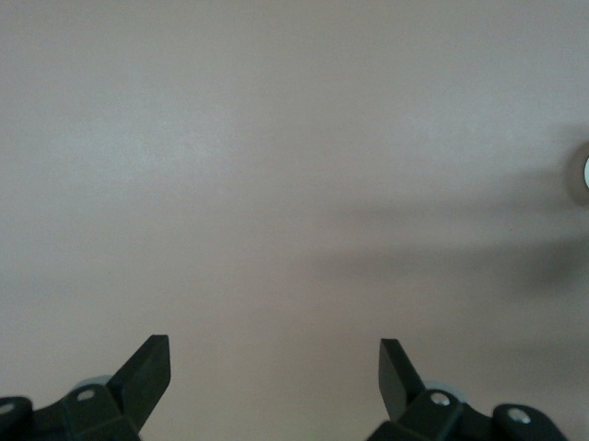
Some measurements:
[request] Tell me how far it is between the spot at (302,243) and the spot at (541,16). In cm, please.
[reply] roughly 52.3cm
[request] Given 100cm, is the spot at (204,167) nearer the camera than that? Write 1 for yes and 0 for no.
[reply] 1
[request] I want to know how far the spot at (204,167) is from the spot at (178,120). In cm, please.
[reply] approx 8.2cm
[request] The spot at (227,398) is how far from the camera (cm)?
[reply] It's roughly 61.6cm from the lens.
[request] The spot at (541,16): less than 30cm from camera? Write 1 for yes and 0 for no.
[reply] 0
[request] So how far away from us is the spot at (276,186) in this picture (cm)?
[reply] Roughly 57.3cm from the viewpoint.
